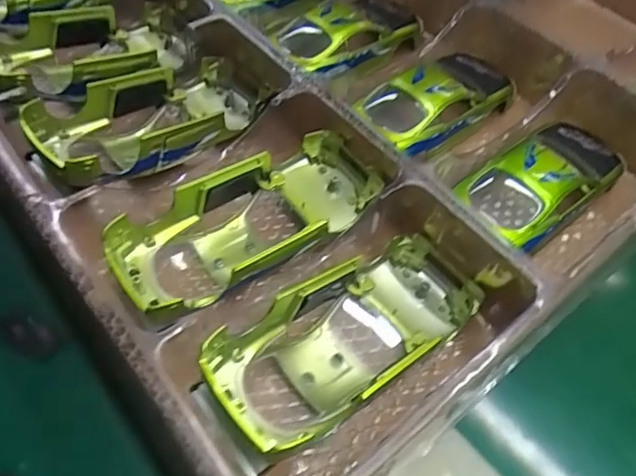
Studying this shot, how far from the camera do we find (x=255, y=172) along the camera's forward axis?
0.259m

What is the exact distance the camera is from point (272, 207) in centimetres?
28.1

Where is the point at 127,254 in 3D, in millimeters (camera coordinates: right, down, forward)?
(-89, 8, 236)

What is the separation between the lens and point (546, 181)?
0.264 m

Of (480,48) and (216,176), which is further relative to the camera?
(480,48)

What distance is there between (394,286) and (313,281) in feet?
0.173

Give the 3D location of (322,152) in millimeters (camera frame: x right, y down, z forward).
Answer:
(2, -47, 278)

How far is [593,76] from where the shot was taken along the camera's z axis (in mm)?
301

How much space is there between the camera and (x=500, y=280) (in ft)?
0.798

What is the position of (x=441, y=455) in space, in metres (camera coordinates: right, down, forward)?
(0.052, 0.093, 0.219)

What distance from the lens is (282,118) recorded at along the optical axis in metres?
0.284

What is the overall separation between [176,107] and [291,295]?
159mm

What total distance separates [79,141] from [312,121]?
0.423 feet

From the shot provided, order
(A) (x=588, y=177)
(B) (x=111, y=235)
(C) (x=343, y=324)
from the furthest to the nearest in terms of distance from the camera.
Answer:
(A) (x=588, y=177) > (C) (x=343, y=324) > (B) (x=111, y=235)

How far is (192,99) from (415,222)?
0.516 feet

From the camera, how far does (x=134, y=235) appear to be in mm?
234

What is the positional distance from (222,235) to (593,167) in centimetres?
20.3

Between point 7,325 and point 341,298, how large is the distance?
6.27 inches

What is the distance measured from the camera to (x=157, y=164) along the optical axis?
0.267 metres

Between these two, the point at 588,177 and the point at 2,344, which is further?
the point at 588,177

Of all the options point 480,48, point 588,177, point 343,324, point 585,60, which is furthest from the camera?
point 480,48

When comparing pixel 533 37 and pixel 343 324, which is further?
pixel 533 37

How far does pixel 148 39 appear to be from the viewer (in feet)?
1.142
